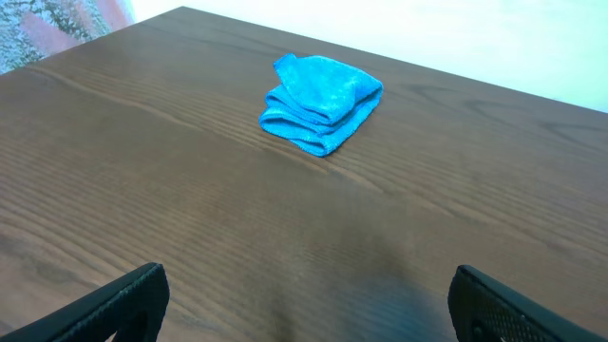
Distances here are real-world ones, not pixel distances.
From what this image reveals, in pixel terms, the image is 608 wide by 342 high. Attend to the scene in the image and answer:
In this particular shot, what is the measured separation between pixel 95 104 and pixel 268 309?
34.7 cm

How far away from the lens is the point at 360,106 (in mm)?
411

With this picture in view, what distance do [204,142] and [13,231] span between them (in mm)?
181

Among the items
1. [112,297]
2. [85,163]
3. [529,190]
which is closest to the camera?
[112,297]

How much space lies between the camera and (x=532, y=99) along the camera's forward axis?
1.678 ft

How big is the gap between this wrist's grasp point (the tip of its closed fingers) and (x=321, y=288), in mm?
158

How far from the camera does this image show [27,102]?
1.248ft

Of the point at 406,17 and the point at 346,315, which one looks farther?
the point at 406,17

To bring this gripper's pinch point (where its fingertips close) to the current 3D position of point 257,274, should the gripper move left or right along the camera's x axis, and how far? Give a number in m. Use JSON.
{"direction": "left", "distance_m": 0.037}

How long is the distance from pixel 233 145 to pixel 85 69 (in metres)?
0.285

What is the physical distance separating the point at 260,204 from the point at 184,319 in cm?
11.7

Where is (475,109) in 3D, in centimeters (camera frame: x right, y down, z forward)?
(25.8, -9.5, 46.7)

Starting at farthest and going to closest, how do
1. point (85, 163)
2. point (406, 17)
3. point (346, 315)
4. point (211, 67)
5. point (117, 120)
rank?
point (406, 17) > point (211, 67) > point (117, 120) > point (85, 163) > point (346, 315)

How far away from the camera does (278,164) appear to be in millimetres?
339

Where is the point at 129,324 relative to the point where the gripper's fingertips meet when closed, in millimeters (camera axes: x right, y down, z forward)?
(-45, 6, -16)

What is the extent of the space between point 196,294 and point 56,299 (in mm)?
96

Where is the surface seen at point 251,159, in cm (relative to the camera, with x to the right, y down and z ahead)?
(-6.1, -1.4, 34.2)

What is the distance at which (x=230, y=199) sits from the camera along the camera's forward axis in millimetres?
298

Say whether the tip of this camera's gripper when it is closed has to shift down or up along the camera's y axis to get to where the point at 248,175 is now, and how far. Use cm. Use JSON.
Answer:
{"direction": "up", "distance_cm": 3.0}

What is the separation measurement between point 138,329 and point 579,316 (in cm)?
31.8

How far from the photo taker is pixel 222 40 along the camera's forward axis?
56.6 cm

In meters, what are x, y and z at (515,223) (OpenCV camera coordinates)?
(0.212, 0.053, 0.309)

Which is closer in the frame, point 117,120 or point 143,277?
point 143,277

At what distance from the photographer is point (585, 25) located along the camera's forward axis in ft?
1.469

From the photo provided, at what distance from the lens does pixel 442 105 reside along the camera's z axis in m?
0.467

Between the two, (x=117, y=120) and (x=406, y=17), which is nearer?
(x=117, y=120)

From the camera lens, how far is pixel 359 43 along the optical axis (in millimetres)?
587
